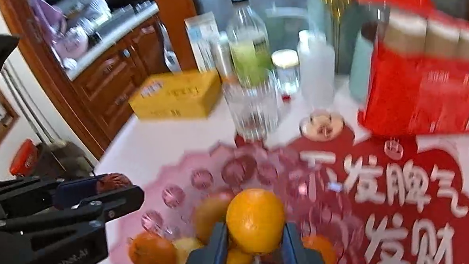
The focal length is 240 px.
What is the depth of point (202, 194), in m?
0.310
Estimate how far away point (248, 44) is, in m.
0.382
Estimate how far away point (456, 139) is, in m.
0.327
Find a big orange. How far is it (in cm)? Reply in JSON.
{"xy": [254, 219], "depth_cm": 10.6}
